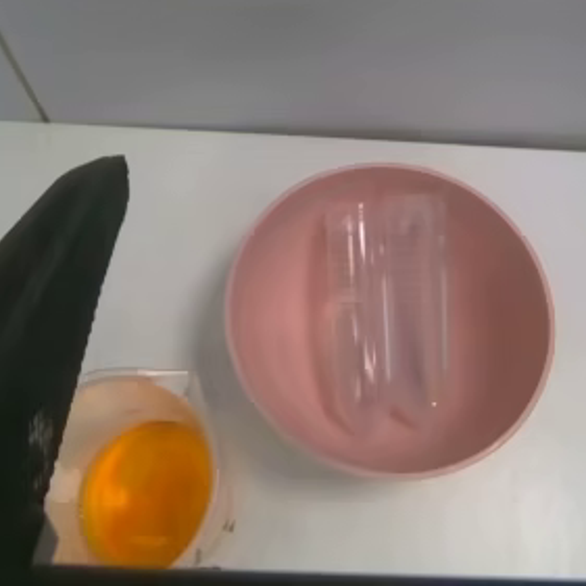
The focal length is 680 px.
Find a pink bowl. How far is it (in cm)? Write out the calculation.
Location: (530, 355)
Edge pixels: (226, 321), (551, 321)
Apparent size = 551 - 226 = 325 px
True size ≈ 14.6 cm
Distance from the camera = focal length * true size / apparent size = 680 * 14.6 / 325 = 30.5 cm
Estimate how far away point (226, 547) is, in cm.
32.4
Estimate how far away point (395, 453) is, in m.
0.327
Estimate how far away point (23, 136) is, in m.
0.419
